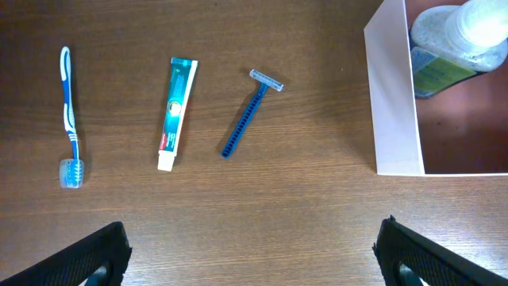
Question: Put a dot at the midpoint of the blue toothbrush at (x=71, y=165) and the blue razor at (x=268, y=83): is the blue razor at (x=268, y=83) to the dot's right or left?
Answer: Right

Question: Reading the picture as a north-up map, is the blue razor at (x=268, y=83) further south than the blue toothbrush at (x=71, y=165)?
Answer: No

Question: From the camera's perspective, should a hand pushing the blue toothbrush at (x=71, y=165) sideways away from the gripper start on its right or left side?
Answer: Right

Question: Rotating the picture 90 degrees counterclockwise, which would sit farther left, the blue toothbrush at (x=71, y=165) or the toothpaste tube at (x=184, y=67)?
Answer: The toothpaste tube

